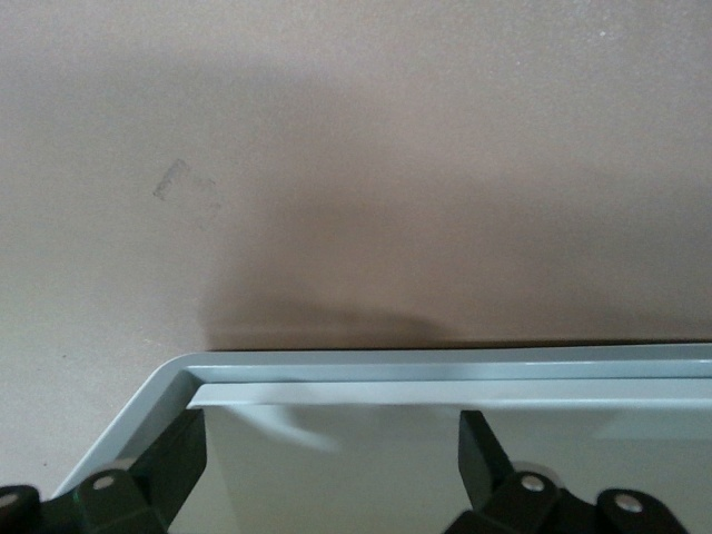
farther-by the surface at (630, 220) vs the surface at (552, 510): 5.8 cm
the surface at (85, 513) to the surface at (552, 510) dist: 10.5 cm
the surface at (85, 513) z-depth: 9.6 cm
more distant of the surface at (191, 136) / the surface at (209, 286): the surface at (209, 286)
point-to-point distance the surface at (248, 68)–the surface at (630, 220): 14.4 cm
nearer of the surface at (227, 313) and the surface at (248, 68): the surface at (248, 68)
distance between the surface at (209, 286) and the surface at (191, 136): 6.2 cm
